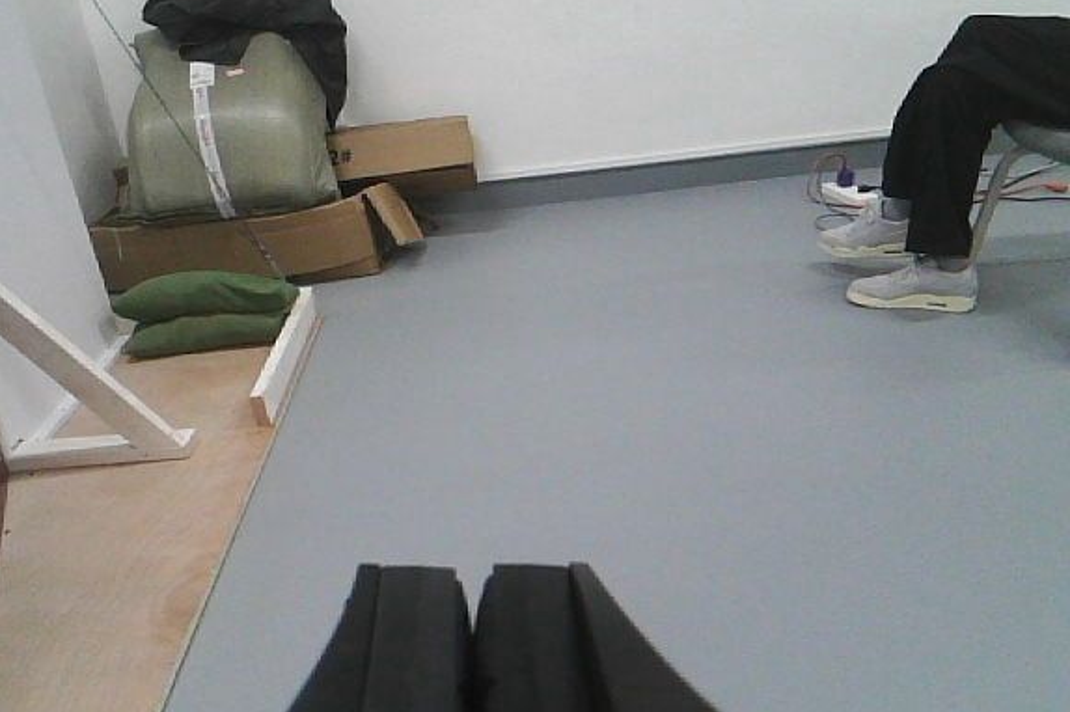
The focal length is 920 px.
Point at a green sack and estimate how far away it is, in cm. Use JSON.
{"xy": [164, 297], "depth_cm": 245.1}
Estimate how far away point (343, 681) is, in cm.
10.8
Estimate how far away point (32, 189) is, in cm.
221.0
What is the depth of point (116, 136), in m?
3.292
